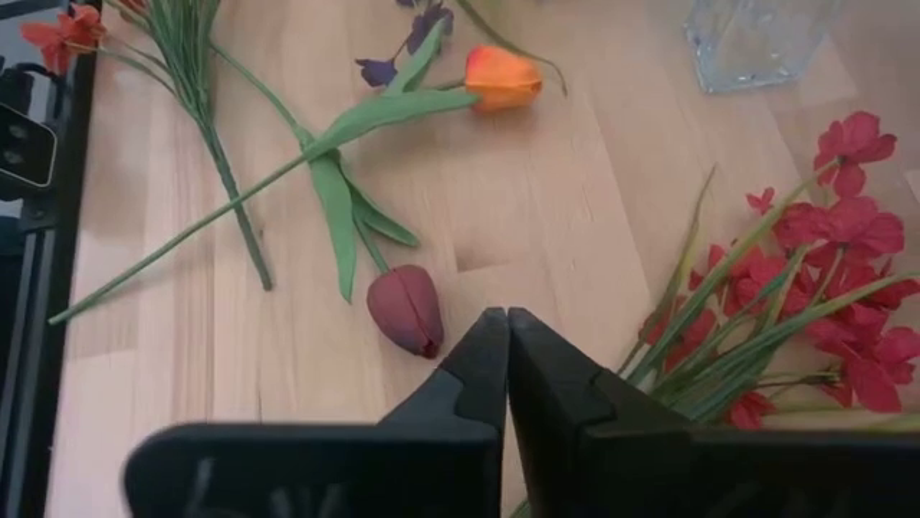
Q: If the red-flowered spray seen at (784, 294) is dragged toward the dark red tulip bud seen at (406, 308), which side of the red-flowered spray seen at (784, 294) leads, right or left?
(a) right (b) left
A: (b)
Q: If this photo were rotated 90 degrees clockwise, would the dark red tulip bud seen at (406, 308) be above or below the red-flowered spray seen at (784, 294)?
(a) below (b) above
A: (b)
